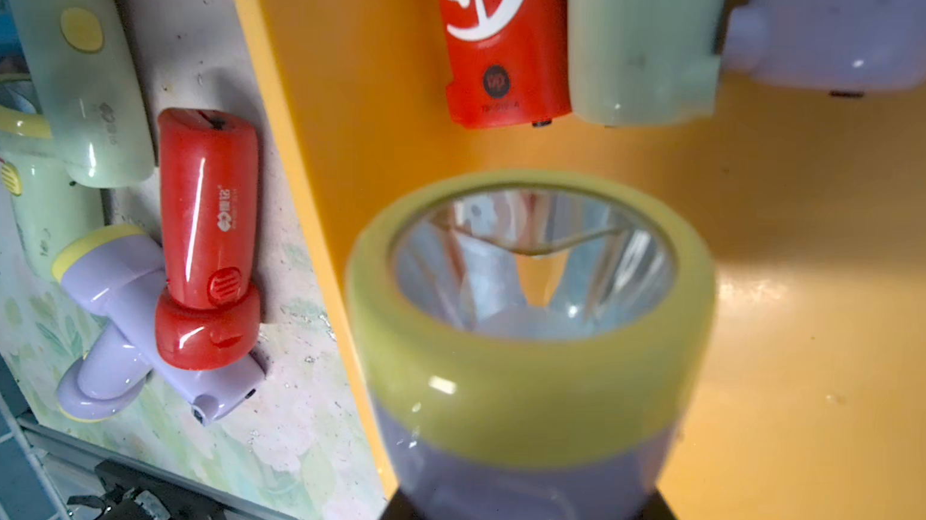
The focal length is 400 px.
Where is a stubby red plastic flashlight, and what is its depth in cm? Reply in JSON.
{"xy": [207, 315], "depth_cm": 20.5}
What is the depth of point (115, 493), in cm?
41.3
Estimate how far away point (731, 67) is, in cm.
8.9
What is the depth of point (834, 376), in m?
0.127
